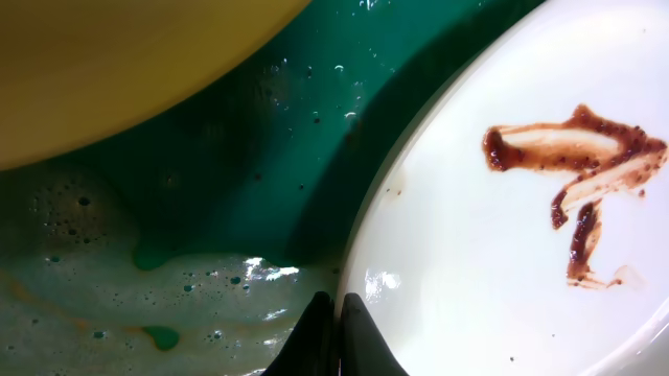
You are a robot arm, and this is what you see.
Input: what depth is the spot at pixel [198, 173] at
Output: 3.3 inches.
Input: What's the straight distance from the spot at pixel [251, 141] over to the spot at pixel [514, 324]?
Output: 4.5 inches.
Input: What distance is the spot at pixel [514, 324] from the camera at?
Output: 4.9 inches.
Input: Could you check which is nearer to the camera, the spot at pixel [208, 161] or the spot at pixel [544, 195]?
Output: The spot at pixel [208, 161].
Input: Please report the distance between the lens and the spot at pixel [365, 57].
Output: 3.2 inches.
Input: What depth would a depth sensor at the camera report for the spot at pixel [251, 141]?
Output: 3.3 inches.
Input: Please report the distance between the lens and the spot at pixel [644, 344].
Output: 5.8 inches.
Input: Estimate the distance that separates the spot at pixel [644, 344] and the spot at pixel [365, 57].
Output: 6.8 inches.
